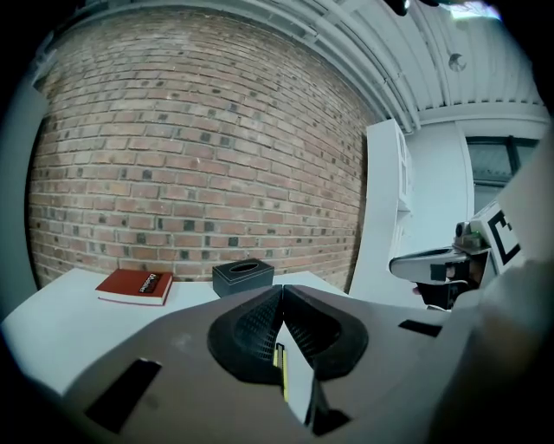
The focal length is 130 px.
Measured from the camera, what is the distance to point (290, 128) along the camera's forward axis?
1.933 feet

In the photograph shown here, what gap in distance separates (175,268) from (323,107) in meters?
1.208

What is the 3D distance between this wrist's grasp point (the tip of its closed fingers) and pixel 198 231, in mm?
464

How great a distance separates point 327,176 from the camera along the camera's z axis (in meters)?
0.749

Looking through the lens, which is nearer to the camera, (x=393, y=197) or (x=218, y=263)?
(x=218, y=263)

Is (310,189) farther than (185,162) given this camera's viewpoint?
Yes

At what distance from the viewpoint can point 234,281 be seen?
36.1cm

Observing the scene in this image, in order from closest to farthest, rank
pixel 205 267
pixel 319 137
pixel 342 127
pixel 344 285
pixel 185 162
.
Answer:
1. pixel 185 162
2. pixel 205 267
3. pixel 319 137
4. pixel 342 127
5. pixel 344 285

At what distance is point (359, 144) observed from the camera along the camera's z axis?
916 millimetres

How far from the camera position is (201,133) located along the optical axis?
40.5 cm

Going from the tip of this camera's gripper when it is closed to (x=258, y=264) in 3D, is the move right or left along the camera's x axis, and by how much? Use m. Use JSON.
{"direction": "left", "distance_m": 0.088}

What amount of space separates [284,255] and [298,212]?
0.235 m

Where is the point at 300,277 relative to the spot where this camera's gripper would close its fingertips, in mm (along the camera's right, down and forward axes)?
(104, 228, 519)

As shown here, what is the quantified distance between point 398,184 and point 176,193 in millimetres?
1220

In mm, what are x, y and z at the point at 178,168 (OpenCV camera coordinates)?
(-363, -193, 388)

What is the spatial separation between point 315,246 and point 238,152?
25.35 inches

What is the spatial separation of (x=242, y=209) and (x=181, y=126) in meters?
0.418

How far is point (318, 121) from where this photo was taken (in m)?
0.672

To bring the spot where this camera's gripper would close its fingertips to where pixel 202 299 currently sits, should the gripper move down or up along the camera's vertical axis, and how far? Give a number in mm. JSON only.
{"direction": "down", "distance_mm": 204}

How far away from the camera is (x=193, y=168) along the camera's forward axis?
0.415 meters

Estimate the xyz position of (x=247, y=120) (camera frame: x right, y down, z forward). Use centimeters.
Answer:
(-13.8, -44.5, 48.1)

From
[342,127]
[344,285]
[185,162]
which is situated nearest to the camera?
[185,162]

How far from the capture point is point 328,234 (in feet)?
2.653

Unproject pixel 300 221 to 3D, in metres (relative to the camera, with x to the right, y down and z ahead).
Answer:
(0.117, -0.001, 0.685)

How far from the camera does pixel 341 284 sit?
38.52 inches

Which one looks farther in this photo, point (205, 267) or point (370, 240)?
point (370, 240)

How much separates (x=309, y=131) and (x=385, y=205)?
0.707 metres
